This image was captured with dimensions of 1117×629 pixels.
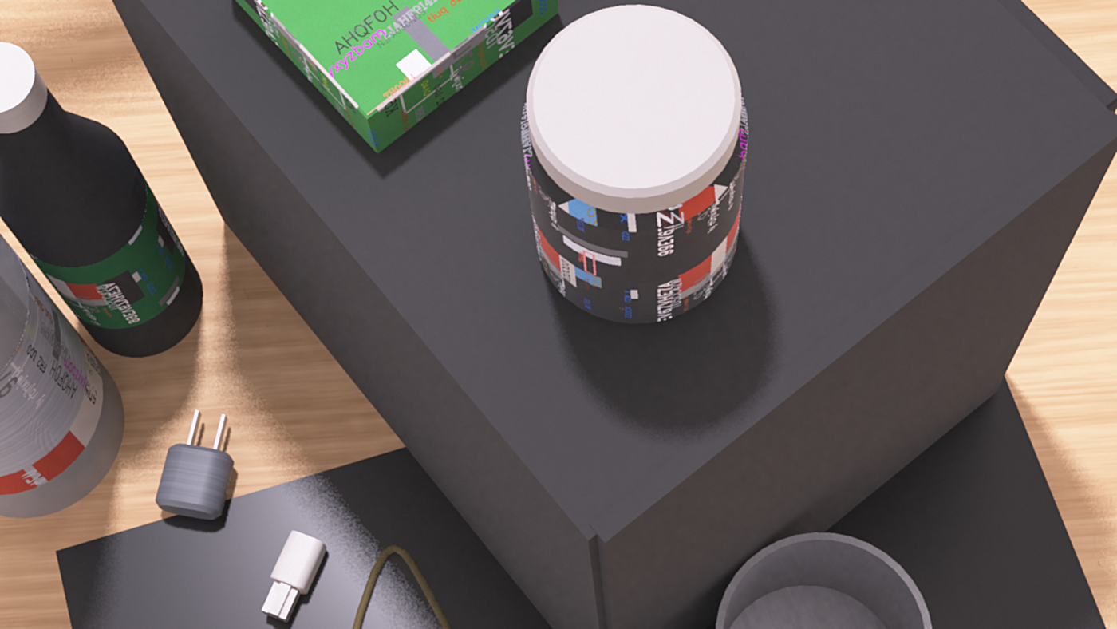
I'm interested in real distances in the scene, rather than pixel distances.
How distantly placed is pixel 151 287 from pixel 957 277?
38.9cm

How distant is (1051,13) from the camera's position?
3.284 ft

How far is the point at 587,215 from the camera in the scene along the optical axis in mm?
577

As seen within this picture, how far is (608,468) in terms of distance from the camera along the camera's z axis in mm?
636

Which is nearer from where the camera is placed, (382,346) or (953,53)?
(953,53)

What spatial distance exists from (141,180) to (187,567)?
186 mm

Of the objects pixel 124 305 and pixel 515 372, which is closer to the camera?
pixel 515 372

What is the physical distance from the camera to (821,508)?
2.807ft

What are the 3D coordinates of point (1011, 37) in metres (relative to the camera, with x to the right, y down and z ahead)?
(0.155, -0.095, 0.684)

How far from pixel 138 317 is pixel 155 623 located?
139mm

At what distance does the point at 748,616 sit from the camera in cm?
89.5

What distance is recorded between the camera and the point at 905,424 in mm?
831

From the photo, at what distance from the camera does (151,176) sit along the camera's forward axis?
0.991 meters

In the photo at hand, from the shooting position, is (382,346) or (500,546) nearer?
(382,346)

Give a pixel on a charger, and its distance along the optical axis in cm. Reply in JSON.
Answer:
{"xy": [195, 476], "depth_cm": 91.3}

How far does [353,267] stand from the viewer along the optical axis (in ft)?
2.244

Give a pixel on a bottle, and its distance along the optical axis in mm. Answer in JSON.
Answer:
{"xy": [91, 219], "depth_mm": 823}

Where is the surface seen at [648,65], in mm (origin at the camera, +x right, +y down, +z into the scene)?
(26, -71, 572)

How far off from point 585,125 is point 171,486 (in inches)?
16.27
